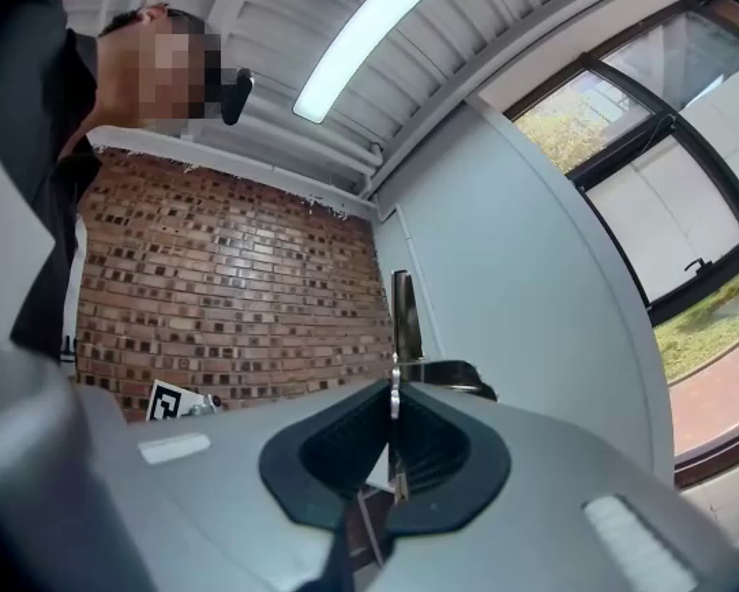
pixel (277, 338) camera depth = 1043 mm
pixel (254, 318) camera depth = 1011 mm
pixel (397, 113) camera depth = 1316 mm
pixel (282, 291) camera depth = 1155 mm
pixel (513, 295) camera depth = 833 mm
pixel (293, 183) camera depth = 1451 mm
